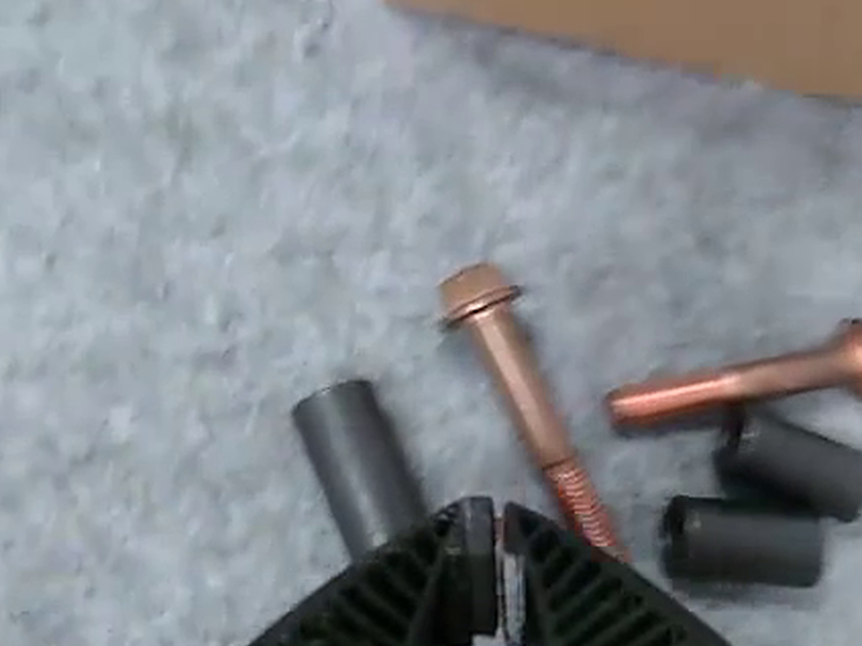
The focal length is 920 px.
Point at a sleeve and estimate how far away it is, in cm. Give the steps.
Pixel: (355, 463)
Edge pixels: (319, 483), (403, 447)
Size in the image = sqrt((403 - 319)**2 + (483 - 447)**2) = 91 px
True size ~ 1.7 cm
Depth = focal length * true size / size in the image = 920 * 1.7 / 91 = 17.2 cm
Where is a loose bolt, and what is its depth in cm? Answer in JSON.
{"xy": [522, 386], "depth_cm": 18.5}
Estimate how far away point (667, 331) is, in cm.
20.6
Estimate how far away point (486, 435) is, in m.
0.191
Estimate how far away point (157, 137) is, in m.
0.188
